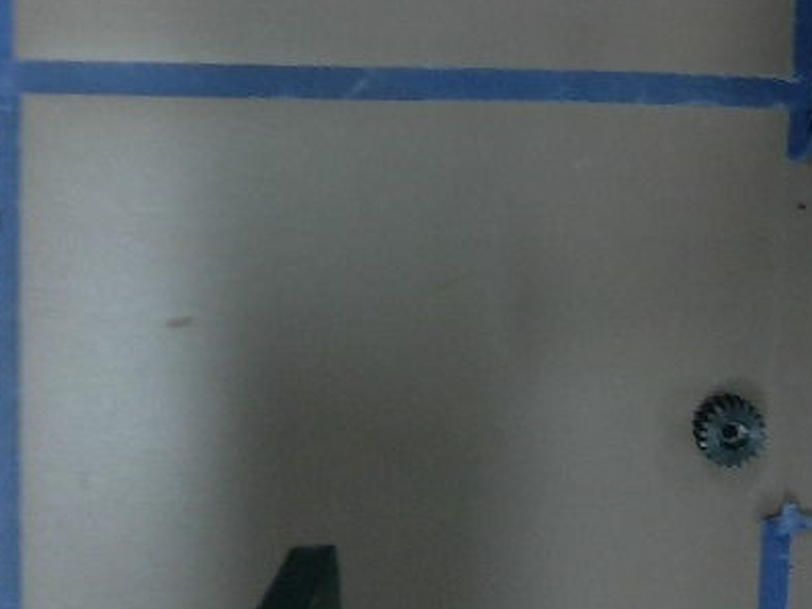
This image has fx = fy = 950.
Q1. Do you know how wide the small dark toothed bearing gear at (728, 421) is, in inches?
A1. 0.9 inches.

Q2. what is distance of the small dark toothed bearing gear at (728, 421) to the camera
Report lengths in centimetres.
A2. 30.1 centimetres.

